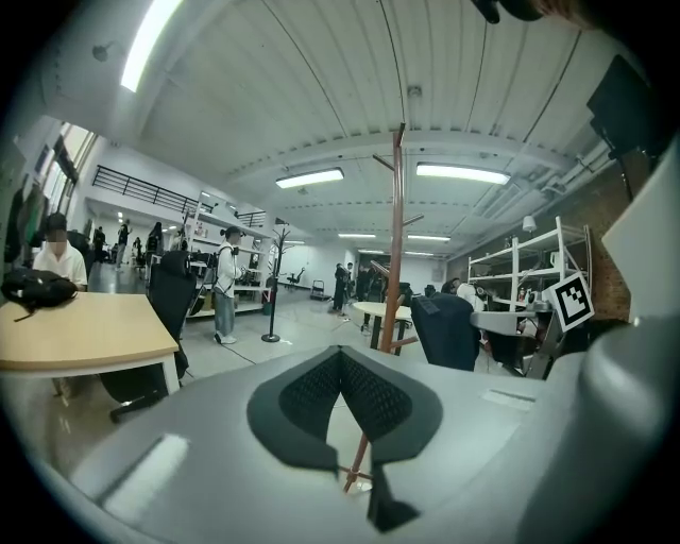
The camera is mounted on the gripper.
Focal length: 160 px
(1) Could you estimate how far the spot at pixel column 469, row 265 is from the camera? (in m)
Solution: That's 3.53 meters.
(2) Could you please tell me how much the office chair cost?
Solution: I can't tell from the photo.
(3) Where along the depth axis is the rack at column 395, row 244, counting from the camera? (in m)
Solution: 0.47 meters or so.
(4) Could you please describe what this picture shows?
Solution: A wide fisheye view of a large, bright indoor workspace with people, tables, office chairs, shelves and coat stands, with dark gripper jaws in the foreground.
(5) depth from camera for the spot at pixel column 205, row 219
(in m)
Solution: Approximately 2.32 meters.
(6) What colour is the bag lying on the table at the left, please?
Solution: The bag is black.
